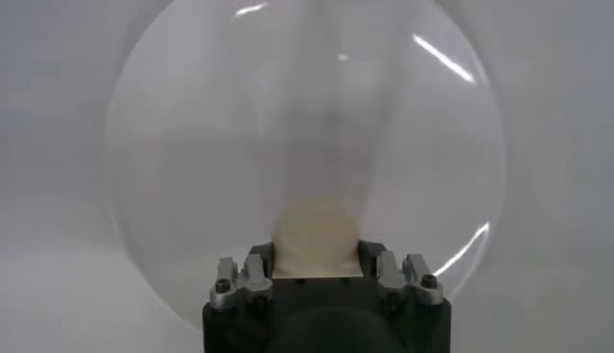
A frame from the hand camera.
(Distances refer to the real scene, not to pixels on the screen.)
The estimated distance from the spot at (409, 125) to the spot at (501, 124) is 7.7 cm.
From the viewpoint of this photo, the spot at (493, 297) is 28.3 cm away.
The spot at (409, 125) sits 27.4 cm from the camera.
The spot at (506, 88) appears at a camera distance of 28.8 cm.
From where the picture was taken, the spot at (434, 188) is about 27.5 cm away.
The estimated depth of the spot at (433, 35) from the camera is 26.1 cm.
